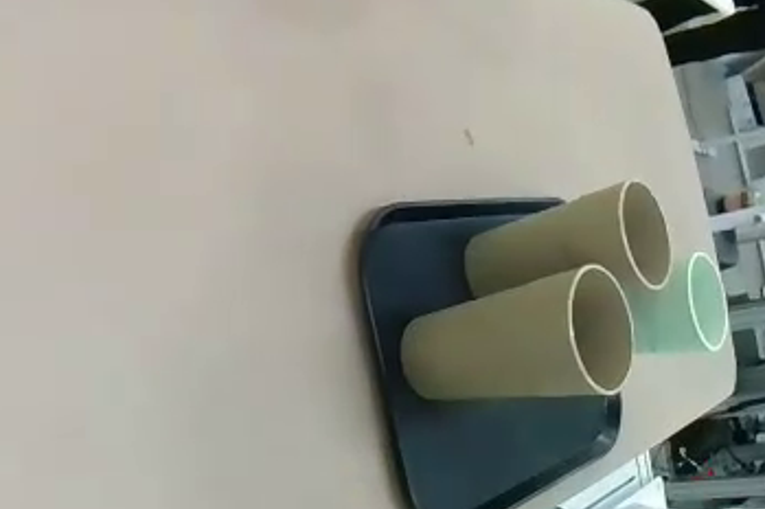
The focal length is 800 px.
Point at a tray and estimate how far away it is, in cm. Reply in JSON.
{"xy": [472, 457], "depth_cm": 65.3}
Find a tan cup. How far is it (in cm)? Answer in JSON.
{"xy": [549, 336], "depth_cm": 49.6}
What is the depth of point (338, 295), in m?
0.567
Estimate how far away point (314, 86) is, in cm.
56.9
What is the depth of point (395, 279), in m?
0.608
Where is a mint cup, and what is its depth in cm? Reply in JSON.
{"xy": [680, 317], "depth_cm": 64.4}
